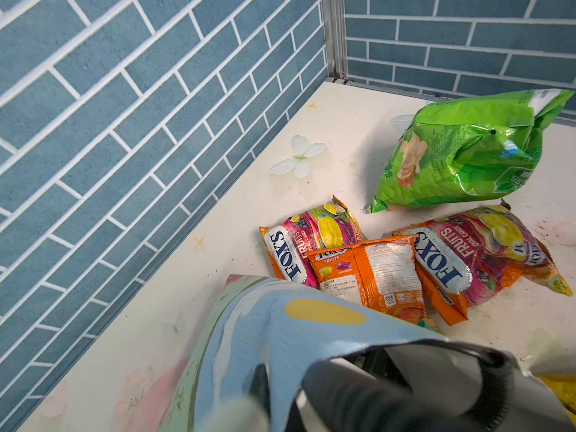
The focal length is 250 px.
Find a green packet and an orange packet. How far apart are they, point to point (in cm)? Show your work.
Green packet: pixel (467, 152), depth ≈ 25.8 cm
Orange packet: pixel (364, 273), depth ≈ 29.5 cm
Gap in the image plane ≈ 15.5 cm
Depth gap = 29.5 - 25.8 = 3.7 cm
Total distance = √(gap in the image plane² + depth gap²) = √(15.5² + 3.7²) = 15.9 cm
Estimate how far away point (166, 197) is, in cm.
45.2
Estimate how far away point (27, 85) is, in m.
0.271
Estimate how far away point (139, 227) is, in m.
0.441
